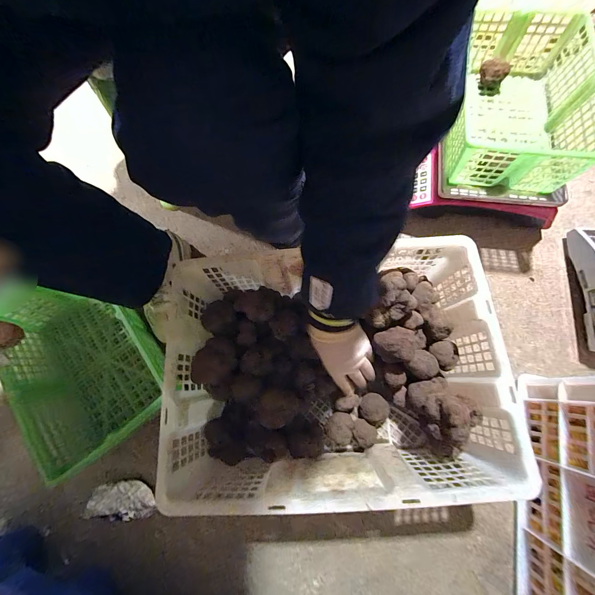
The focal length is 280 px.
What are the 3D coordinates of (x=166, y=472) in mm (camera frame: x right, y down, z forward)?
(-171, 230, 369)

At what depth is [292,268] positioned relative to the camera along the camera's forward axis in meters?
0.48

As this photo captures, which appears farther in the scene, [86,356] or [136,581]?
[86,356]

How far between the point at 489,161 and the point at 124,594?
90.0cm

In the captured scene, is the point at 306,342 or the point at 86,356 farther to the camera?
the point at 86,356

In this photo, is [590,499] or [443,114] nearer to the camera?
[443,114]

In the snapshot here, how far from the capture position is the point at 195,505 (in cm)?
36.7

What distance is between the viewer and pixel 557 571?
15.04 inches

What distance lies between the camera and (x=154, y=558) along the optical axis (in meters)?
0.47

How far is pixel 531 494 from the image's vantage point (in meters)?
0.33

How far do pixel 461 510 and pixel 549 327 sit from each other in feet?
1.23

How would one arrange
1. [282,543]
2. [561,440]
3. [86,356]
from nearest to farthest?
[561,440] < [282,543] < [86,356]

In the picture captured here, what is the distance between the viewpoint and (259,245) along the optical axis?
0.64 metres

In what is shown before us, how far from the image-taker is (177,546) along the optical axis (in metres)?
0.48

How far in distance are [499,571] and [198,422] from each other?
1.706 ft

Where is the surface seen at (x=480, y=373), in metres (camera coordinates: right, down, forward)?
(0.268, 0.111, 0.413)

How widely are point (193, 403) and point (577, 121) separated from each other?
783mm

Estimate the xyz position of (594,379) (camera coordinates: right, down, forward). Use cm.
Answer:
(41.2, 11.3, 39.1)

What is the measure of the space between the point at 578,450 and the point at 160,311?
70.0cm

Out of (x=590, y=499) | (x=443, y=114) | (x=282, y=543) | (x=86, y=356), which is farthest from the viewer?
(x=86, y=356)

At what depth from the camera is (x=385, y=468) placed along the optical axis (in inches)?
15.55

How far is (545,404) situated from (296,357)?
414mm

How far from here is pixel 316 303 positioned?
1.159ft
